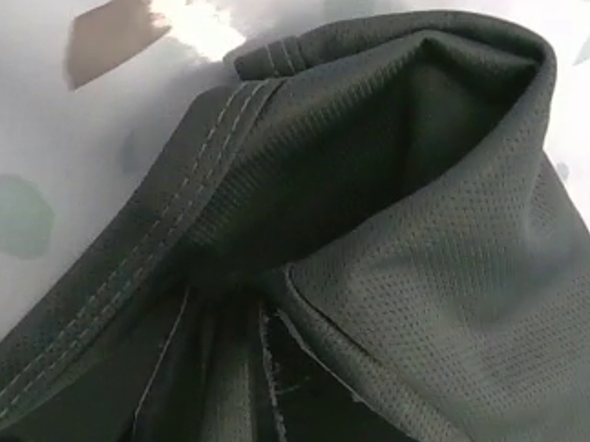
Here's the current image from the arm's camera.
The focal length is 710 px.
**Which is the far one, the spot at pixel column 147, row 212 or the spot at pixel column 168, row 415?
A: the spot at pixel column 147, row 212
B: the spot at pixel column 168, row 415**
A: the spot at pixel column 147, row 212

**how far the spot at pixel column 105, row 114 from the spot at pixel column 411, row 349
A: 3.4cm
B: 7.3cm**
B: 7.3cm

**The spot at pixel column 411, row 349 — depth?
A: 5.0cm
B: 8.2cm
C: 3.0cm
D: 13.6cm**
D: 13.6cm

